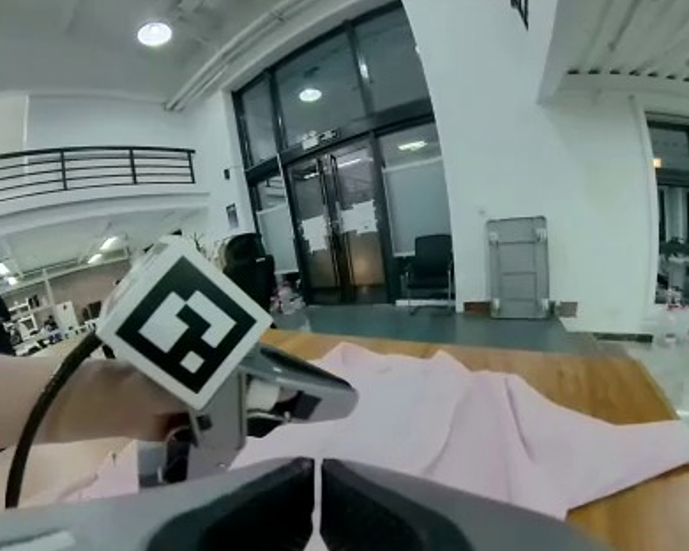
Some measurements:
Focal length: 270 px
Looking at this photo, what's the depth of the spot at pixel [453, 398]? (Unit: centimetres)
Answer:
33.3 cm
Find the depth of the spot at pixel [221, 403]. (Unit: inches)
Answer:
4.9 in
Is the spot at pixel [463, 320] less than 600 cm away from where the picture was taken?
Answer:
yes
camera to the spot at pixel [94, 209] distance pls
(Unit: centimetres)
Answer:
337.2 cm
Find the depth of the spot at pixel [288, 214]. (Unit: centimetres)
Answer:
473.1 cm
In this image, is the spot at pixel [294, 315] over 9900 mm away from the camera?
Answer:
no
